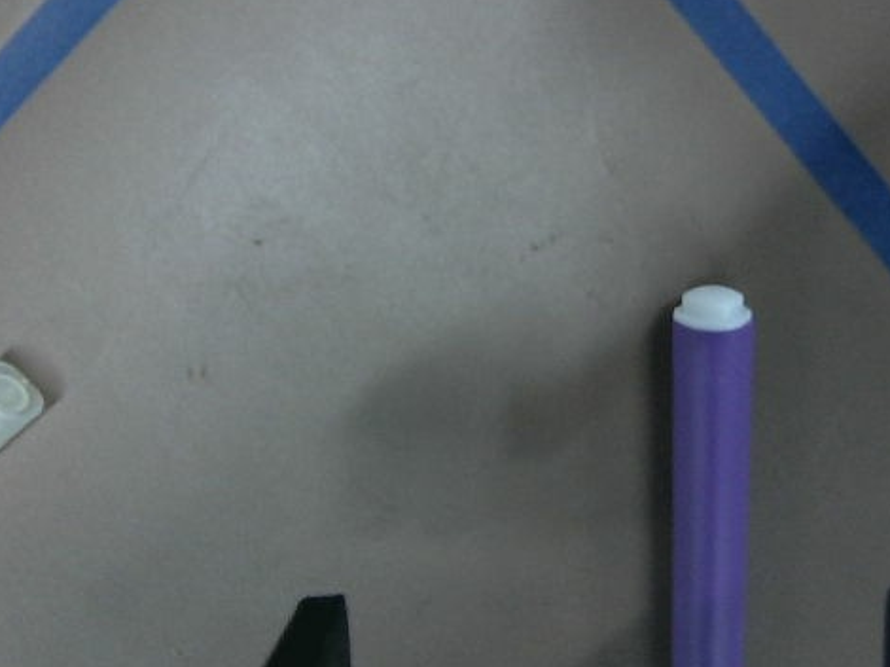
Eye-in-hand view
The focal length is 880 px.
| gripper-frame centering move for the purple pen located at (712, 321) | Right by 2.1 centimetres, up by 5.0 centimetres |
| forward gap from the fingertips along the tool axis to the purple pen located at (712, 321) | 2.0 centimetres |
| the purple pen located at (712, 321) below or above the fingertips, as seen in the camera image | Above |
